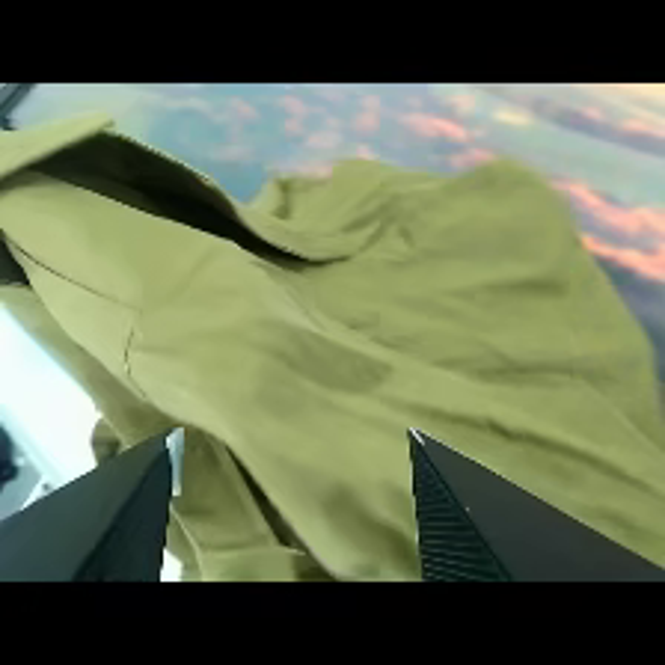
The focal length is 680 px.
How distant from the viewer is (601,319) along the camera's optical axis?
1.418 ft

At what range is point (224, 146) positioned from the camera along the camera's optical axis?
2.163 feet

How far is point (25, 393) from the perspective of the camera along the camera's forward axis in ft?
2.416

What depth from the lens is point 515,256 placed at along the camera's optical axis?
469 mm

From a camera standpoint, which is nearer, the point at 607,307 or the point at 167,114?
the point at 607,307

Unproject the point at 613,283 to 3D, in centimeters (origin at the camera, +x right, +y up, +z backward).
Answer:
(21.1, 5.5, -44.3)

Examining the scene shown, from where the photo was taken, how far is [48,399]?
714 mm

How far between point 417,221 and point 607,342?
16.3 centimetres

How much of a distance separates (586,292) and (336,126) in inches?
10.62

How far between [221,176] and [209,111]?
0.277 ft

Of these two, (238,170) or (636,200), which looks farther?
(238,170)

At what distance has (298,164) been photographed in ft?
1.983

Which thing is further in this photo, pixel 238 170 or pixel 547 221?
pixel 238 170

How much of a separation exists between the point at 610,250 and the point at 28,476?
57.0 centimetres

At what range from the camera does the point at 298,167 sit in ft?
1.980

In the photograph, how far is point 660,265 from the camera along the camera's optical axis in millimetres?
432

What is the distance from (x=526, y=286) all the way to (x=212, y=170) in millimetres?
338

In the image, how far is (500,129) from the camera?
0.517 meters

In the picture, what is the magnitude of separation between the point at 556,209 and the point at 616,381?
128 mm

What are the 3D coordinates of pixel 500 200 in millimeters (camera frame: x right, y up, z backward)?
(152, 121, -487)

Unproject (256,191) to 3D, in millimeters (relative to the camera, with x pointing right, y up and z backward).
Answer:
(-29, 162, -621)
